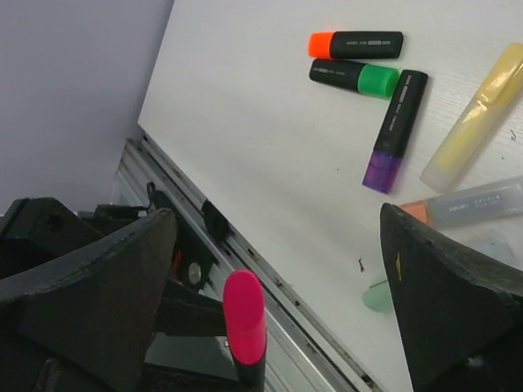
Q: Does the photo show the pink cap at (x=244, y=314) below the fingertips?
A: Yes.
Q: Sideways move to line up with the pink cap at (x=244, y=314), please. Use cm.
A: About 1.3 cm to the left.
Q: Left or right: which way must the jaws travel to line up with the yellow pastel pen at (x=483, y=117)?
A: Pretty sure it's right.
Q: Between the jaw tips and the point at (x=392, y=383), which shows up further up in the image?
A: In the image, the jaw tips appear further up.
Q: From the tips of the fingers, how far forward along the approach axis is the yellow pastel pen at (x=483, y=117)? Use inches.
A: Approx. 4.7 in.
